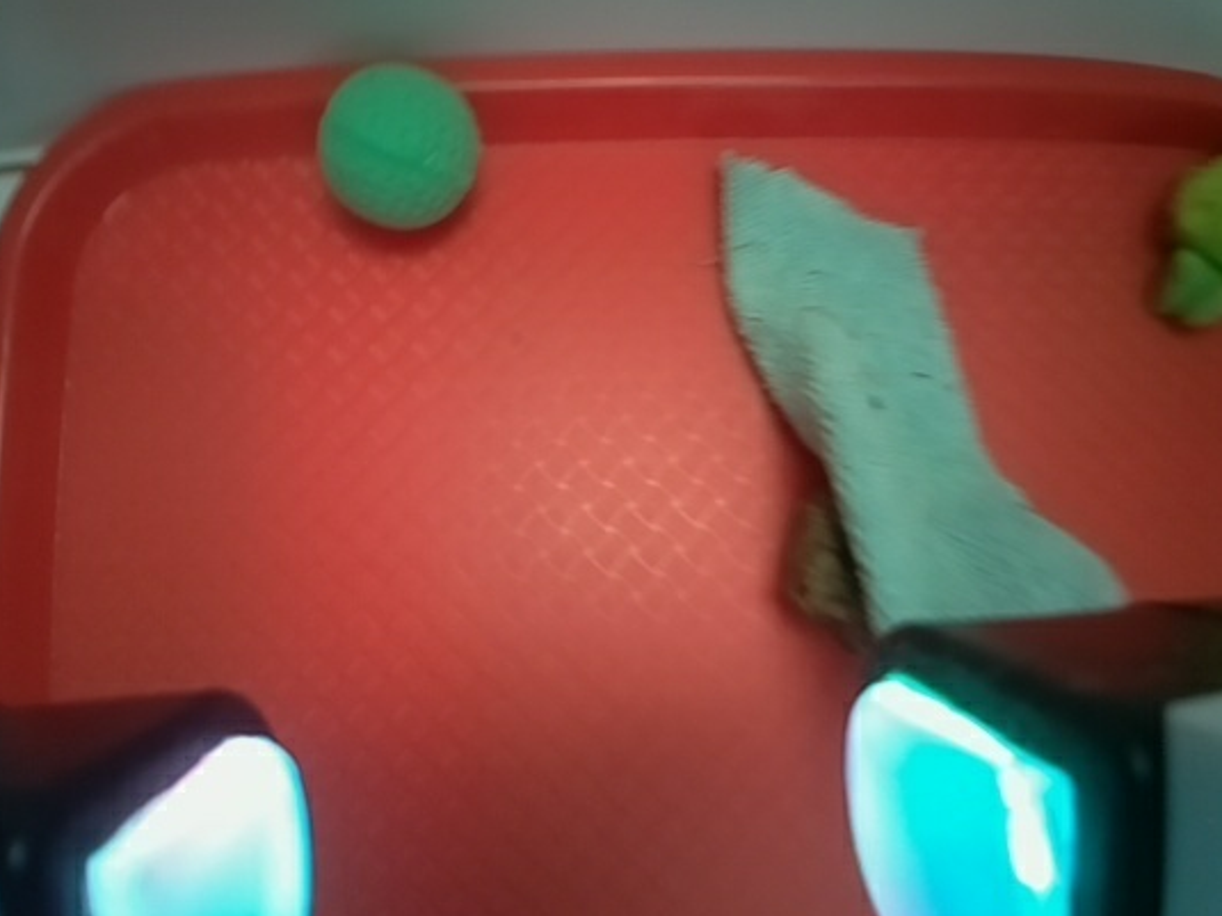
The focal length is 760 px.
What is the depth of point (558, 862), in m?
0.181
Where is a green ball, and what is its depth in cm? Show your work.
Pixel: (398, 131)
Opposite edges: (323, 120), (475, 171)
Apparent size = sqrt((475 - 323)^2 + (171 - 120)^2) = 160 px
Actual size: about 4.0 cm
Depth = focal length * actual size / apparent size = 760 * 4.0 / 160 = 19.0 cm
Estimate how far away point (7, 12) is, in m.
0.178
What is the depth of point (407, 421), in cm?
19.8
